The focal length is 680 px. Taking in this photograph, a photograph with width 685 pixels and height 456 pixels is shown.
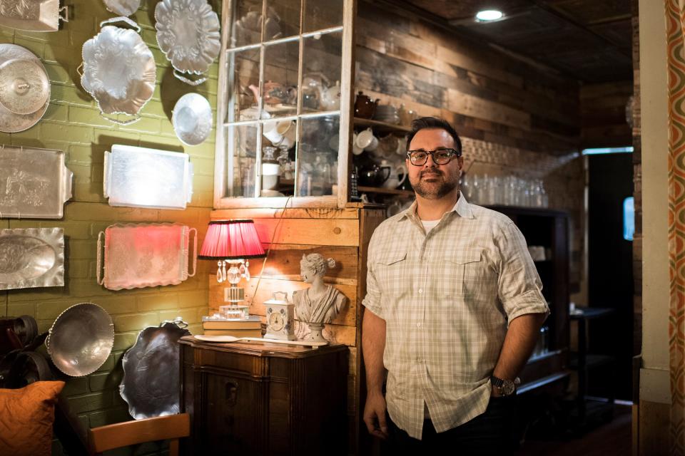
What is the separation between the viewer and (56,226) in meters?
3.26

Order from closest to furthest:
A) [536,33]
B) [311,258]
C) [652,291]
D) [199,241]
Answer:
[652,291] < [311,258] < [199,241] < [536,33]

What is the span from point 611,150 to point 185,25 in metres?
4.61

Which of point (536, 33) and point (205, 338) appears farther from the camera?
point (536, 33)

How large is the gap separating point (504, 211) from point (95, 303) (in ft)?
8.42

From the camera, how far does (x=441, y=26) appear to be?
501 centimetres

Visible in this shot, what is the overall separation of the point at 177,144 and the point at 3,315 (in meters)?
1.28

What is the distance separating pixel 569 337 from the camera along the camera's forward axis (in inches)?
211

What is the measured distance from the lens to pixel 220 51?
3.96 m

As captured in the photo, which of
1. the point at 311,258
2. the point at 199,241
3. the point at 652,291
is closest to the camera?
the point at 652,291

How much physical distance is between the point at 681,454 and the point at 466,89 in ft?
12.5

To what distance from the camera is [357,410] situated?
325 cm

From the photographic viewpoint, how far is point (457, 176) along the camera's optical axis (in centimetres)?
255

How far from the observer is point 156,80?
12.1 feet

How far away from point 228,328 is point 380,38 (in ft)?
7.25

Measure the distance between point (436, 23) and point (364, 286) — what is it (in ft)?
8.14

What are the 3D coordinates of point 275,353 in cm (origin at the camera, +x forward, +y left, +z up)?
(303, 30, -56)

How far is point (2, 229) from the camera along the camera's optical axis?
120 inches

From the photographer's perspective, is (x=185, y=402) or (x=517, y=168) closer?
(x=185, y=402)

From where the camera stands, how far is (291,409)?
2992 millimetres

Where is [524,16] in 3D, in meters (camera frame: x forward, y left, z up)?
(4.76, -1.27, 1.47)

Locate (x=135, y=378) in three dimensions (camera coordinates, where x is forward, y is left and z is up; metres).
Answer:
(3.56, 1.08, -0.78)

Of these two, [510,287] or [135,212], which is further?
[135,212]
